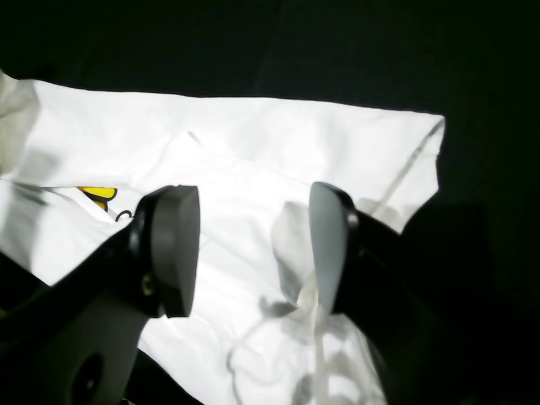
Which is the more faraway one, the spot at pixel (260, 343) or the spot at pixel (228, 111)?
spot at pixel (228, 111)

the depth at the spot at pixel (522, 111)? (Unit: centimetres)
22.5

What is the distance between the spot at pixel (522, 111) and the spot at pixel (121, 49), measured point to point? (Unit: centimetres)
36.7

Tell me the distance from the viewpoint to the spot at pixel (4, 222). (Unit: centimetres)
29.1

